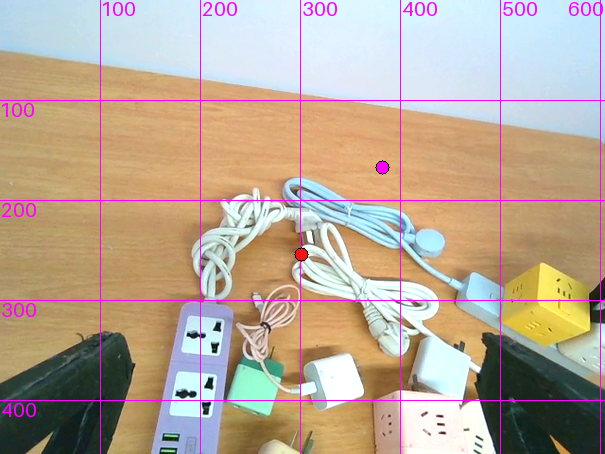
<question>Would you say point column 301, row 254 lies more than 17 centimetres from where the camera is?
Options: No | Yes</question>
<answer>Yes</answer>
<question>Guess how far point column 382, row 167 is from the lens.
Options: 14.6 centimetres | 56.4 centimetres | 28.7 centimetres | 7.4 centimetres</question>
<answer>56.4 centimetres</answer>
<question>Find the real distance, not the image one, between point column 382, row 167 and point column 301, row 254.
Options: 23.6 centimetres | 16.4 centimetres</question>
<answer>23.6 centimetres</answer>
